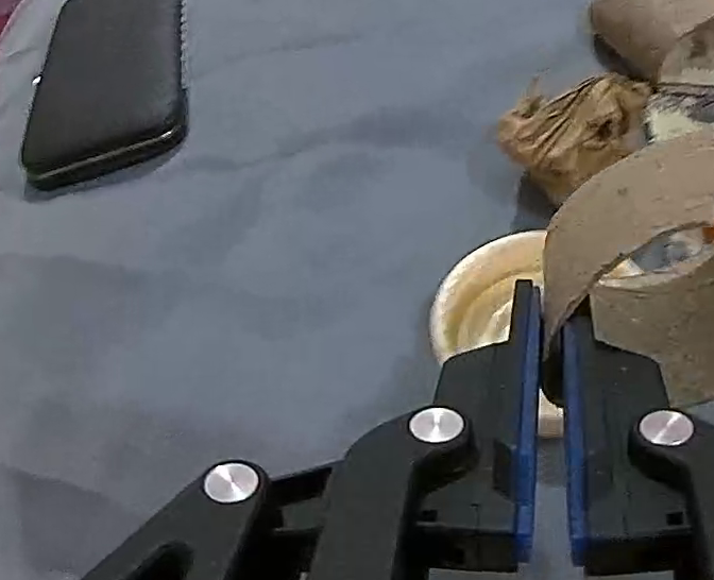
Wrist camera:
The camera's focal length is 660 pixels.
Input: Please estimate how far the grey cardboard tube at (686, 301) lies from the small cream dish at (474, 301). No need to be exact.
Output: 72 millimeters.
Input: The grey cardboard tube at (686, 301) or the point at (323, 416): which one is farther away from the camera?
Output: The point at (323, 416).
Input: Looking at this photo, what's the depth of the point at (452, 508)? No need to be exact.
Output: 76 millimeters.
